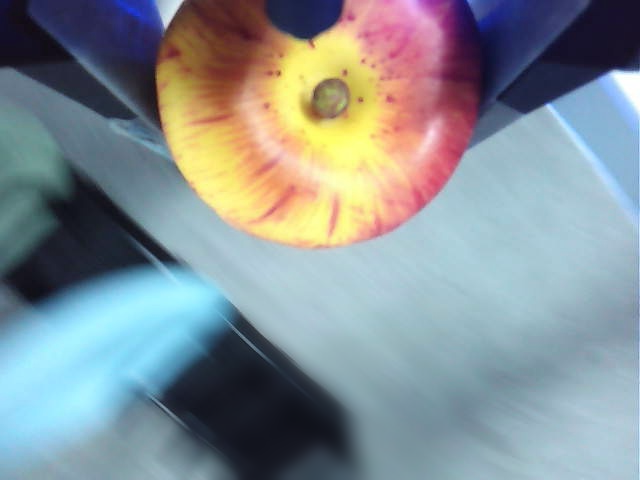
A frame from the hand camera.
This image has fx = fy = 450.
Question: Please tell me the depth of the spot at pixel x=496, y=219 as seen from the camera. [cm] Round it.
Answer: 39 cm

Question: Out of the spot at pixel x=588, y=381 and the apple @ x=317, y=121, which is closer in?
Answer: The apple @ x=317, y=121

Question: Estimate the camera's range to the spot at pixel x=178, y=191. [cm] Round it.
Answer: 37 cm

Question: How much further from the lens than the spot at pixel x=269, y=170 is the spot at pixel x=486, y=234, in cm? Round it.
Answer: 31 cm

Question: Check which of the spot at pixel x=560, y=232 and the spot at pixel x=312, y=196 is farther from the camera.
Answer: The spot at pixel x=560, y=232

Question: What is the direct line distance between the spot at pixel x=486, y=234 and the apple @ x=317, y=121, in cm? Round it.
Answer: 34 cm

